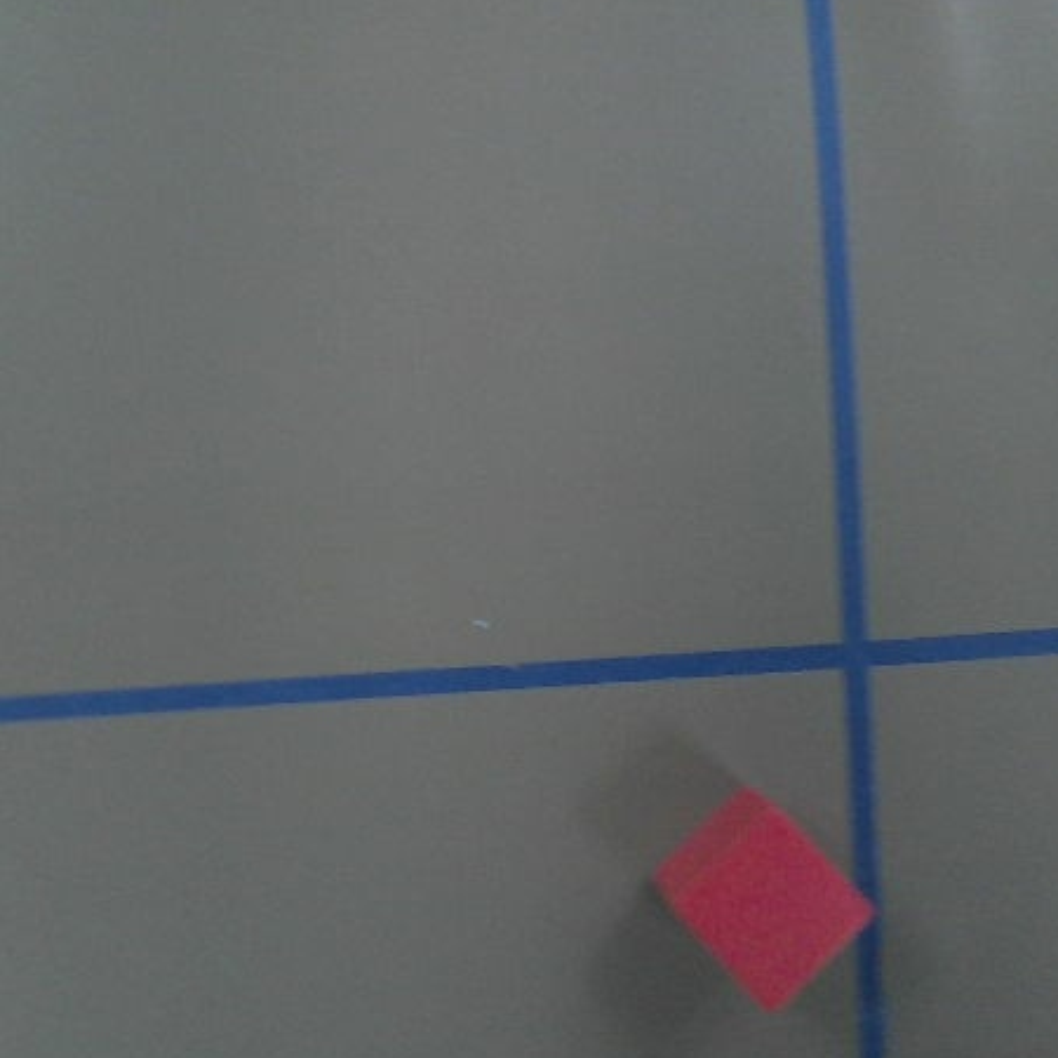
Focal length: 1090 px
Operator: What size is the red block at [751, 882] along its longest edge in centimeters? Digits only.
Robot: 6.9
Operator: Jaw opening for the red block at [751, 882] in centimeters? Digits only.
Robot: 4.9
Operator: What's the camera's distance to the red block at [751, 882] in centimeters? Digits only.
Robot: 36.9
